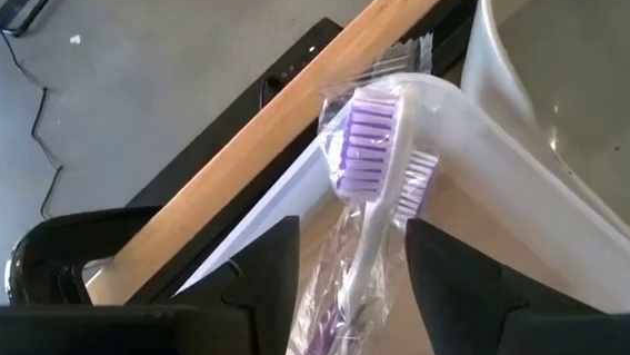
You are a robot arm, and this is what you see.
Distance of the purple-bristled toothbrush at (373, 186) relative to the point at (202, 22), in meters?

1.150

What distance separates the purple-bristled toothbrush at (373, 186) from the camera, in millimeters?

90

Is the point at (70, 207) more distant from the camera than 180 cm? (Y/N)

N

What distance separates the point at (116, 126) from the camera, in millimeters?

1127

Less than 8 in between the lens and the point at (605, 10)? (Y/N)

Y

